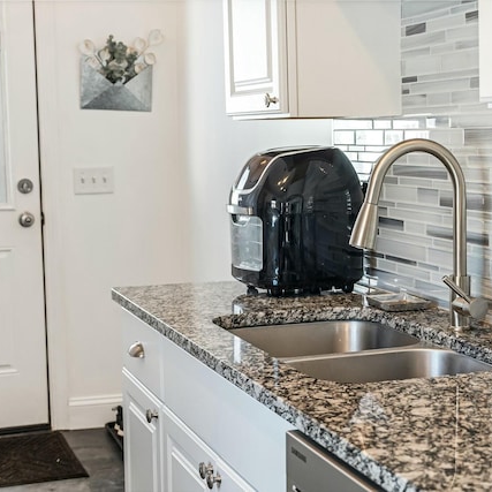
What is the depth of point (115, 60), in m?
4.234
